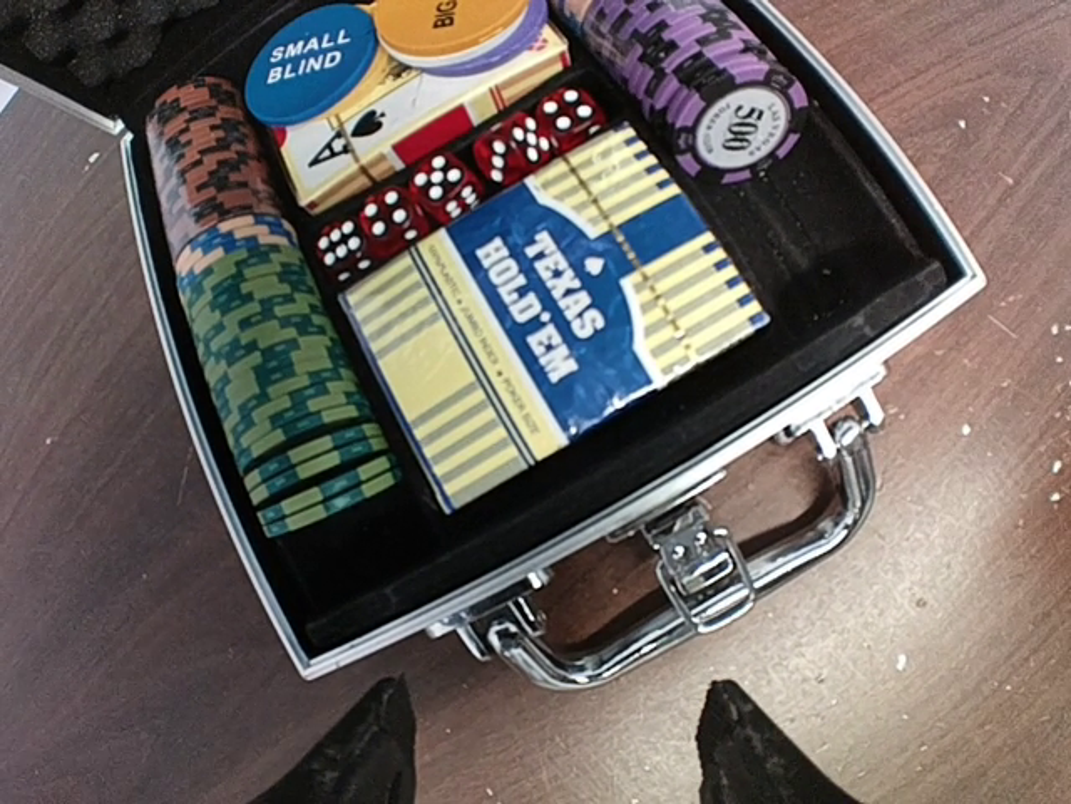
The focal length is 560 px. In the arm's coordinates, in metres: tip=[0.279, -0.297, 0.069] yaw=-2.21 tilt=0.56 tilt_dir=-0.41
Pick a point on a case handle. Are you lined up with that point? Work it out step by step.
Case handle: pixel (712, 585)
Going straight down, the gripper lands at: (583, 633)
Error right in the picture ≈ 0.032 m
Error up in the picture ≈ 0.017 m
Picture right, in the arm's axes = (cos(yaw), sin(yaw)) = (cos(-2.21), sin(-2.21)) = (-0.597, -0.803)
Picture up, in the arm's axes = (-sin(yaw), cos(yaw)) = (0.803, -0.597)
Move = error right × picture right + error up × picture up = 0.032 × (-0.597, -0.803) + 0.017 × (0.803, -0.597) = (-0.005, -0.036) m
Target = tip + move = (0.279, -0.297) + (-0.005, -0.036) = (0.274, -0.333) m
Length of the move = √((-0.005)² + (-0.036)²) = 0.036 m
Lined up (within 0.02 m)? 0.036 ≥ 0.02, so no
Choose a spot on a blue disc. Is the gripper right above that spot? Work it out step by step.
Blue disc: pixel (310, 66)
Going straight down, the gripper lands at: (583, 633)
Error right in the picture ≈ -0.079 m
Error up in the picture ≈ 0.167 m
Picture right, in the arm's axes = (cos(yaw), sin(yaw)) = (cos(-2.21), sin(-2.21)) = (-0.597, -0.803)
Picture up, in the arm's axes = (-sin(yaw), cos(yaw)) = (0.803, -0.597)
Move = error right × picture right + error up × picture up = -0.079 × (-0.597, -0.803) + 0.167 × (0.803, -0.597) = (0.181, -0.036) m
Target = tip + move = (0.279, -0.297) + (0.181, -0.036) = (0.460, -0.333) m
Length of the move = √(0.181² + (-0.036)²) = 0.185 m
Lined up (within 0.02 m)? 0.185 ≥ 0.02, so no
